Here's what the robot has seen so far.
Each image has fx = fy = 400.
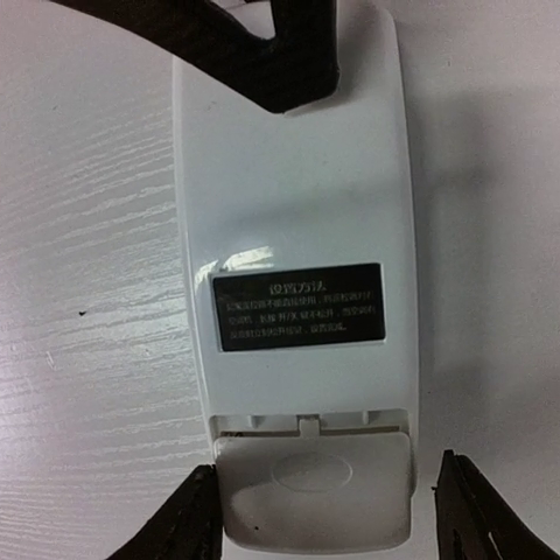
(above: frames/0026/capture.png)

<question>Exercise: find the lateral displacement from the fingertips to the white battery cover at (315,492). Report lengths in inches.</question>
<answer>From here, 0.1 inches to the left.</answer>
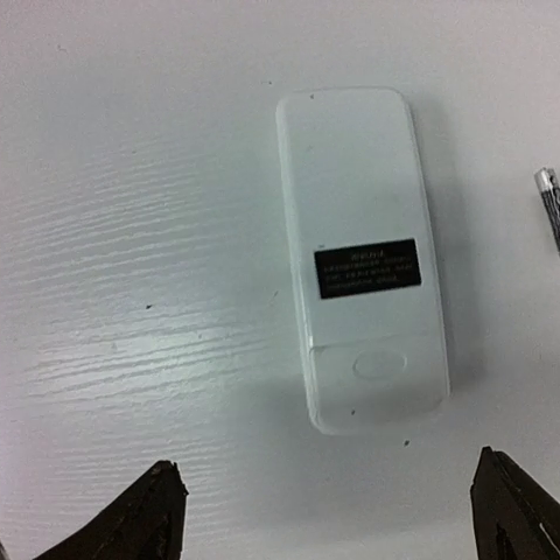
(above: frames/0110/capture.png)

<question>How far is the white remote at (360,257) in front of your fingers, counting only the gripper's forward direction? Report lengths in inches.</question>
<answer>2.8 inches along the approach axis.</answer>
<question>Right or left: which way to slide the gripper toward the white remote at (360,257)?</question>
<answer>Right.</answer>
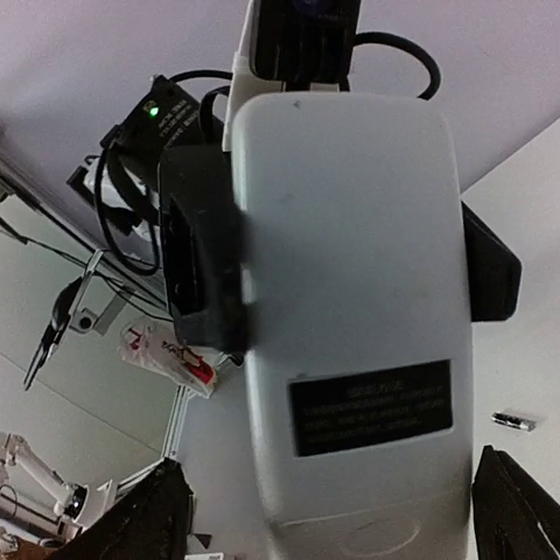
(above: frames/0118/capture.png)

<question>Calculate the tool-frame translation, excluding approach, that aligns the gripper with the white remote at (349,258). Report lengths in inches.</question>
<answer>That's 0.2 inches to the right and 2.2 inches up.</answer>
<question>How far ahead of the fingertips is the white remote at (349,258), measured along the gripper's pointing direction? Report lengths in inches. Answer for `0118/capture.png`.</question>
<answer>That'd be 0.6 inches.</answer>
